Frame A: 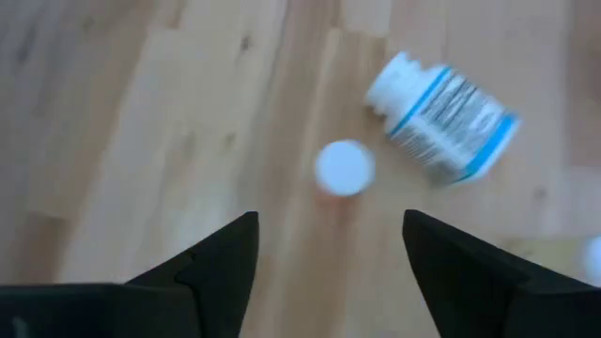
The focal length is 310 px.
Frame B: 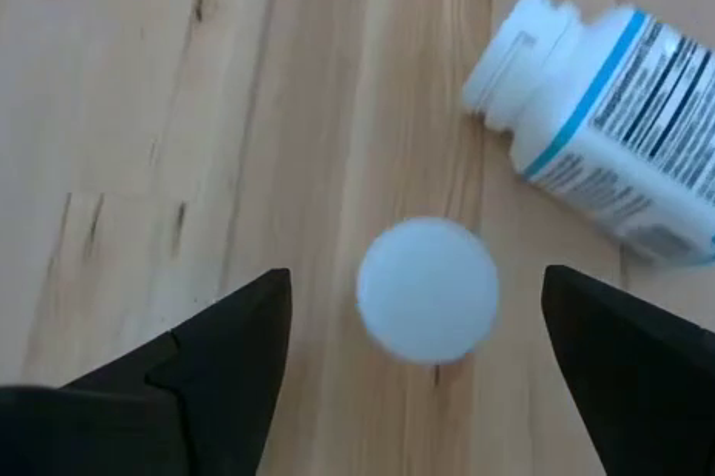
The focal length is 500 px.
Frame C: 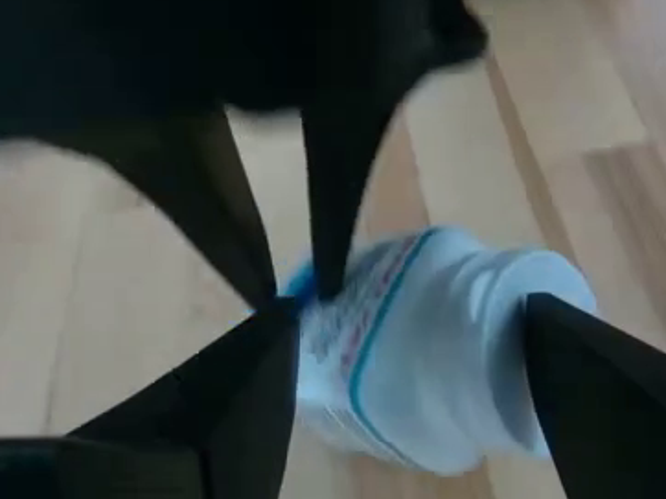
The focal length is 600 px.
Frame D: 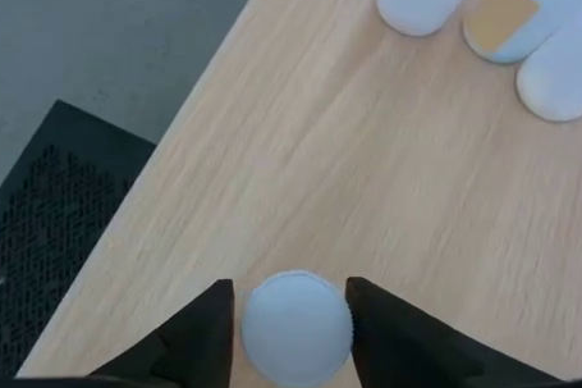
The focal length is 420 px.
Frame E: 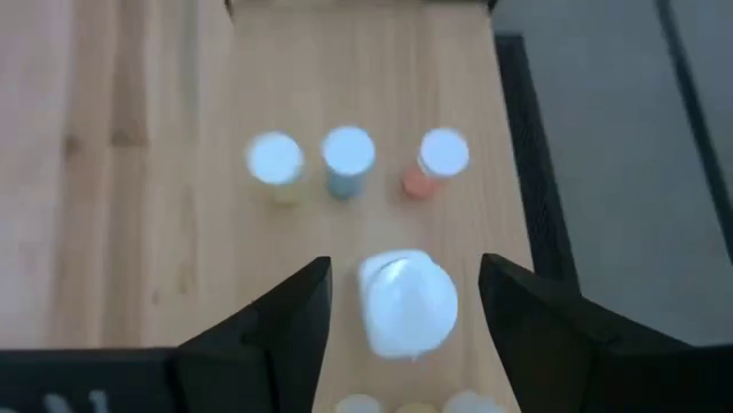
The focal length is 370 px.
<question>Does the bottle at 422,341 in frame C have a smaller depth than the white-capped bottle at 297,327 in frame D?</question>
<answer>Nope</answer>
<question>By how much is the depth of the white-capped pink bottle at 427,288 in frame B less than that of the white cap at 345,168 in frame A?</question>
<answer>5.2 centimetres</answer>
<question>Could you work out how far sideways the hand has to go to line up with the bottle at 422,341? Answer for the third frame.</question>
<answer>0.4 centimetres right</answer>
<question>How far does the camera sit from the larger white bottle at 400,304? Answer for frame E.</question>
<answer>Roughly 15.9 centimetres</answer>
